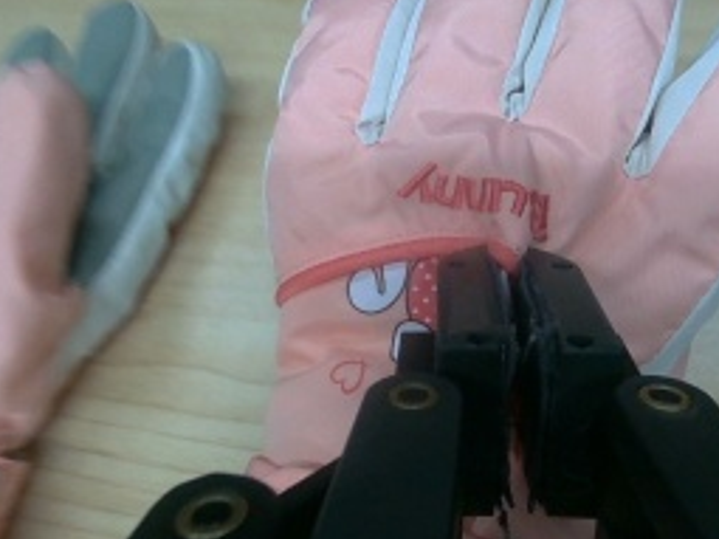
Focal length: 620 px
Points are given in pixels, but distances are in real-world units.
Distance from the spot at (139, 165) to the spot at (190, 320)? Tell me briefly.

roughly 5.1 centimeters

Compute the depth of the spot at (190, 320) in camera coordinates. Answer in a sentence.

I'd say 20.2 centimeters.

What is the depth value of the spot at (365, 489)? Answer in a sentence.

I'd say 5.8 centimeters.

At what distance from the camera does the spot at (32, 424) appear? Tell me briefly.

Somewhere near 17.9 centimeters.

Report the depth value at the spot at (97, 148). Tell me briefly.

Around 20.2 centimeters.

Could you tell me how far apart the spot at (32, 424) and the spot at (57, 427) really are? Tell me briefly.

Just about 1.5 centimeters.

